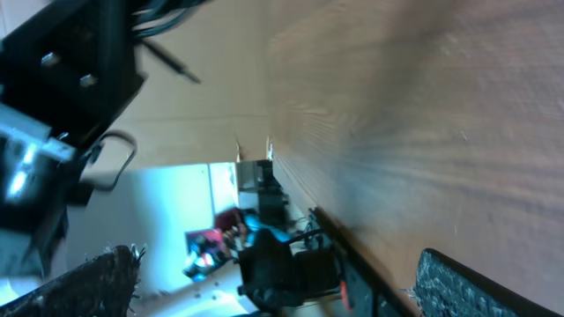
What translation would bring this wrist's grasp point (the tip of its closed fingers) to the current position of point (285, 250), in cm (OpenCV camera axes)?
(0.8, 10.1, 32.1)

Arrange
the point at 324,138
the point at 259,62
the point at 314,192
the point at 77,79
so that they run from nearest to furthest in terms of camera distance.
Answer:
1. the point at 77,79
2. the point at 324,138
3. the point at 314,192
4. the point at 259,62

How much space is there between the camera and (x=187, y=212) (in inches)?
136.81

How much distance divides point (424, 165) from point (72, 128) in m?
0.286

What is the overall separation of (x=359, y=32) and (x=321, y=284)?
34.6cm

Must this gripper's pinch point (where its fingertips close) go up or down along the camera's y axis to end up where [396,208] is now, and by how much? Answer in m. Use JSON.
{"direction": "down", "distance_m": 0.023}

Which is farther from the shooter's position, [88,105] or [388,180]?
[388,180]

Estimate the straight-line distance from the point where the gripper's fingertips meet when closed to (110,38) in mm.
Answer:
164

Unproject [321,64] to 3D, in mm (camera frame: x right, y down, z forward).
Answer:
(68, -152, 470)

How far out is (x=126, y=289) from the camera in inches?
3.48

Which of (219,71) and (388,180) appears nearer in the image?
(388,180)

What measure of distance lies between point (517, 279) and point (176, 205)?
3.549 m

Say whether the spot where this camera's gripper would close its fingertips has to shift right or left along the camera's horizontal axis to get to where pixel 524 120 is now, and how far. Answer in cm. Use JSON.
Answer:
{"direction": "right", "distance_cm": 15.7}

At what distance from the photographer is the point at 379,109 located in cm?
33.1

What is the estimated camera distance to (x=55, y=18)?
0.160 metres

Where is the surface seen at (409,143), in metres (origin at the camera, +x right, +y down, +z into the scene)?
(0.131, -0.014, 0.289)

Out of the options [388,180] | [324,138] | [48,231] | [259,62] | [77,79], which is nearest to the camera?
[77,79]

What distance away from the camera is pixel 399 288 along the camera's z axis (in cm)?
33.6

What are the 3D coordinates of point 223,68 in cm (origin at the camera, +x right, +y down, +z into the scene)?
(-17.1, -27.1, 87.1)

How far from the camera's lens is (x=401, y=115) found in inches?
11.62

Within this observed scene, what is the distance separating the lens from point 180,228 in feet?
11.389

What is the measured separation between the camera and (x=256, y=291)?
0.379 m

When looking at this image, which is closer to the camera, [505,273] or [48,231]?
[505,273]

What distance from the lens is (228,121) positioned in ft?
2.963

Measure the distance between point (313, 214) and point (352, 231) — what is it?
0.421 feet

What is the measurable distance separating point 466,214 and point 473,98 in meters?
0.094

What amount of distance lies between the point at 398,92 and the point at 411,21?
6.6 cm
